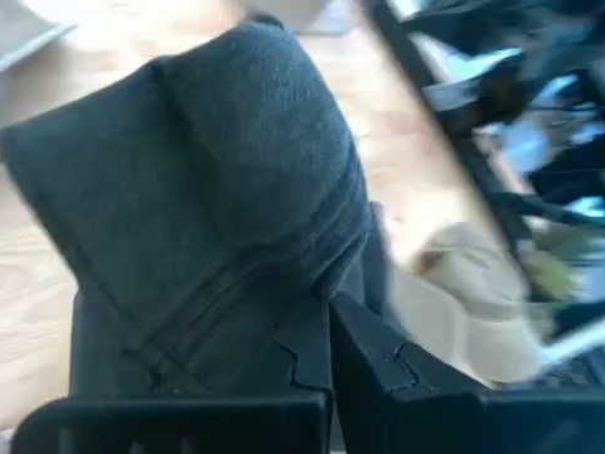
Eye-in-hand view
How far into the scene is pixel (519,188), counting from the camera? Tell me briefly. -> Around 76.9 centimeters.
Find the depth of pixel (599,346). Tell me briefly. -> Close to 68.7 centimeters.
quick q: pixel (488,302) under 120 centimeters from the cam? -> yes
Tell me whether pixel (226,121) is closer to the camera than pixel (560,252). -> yes
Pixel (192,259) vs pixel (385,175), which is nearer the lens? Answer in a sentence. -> Pixel (192,259) sits closer.
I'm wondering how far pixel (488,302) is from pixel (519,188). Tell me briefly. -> 35.0 centimeters or so.
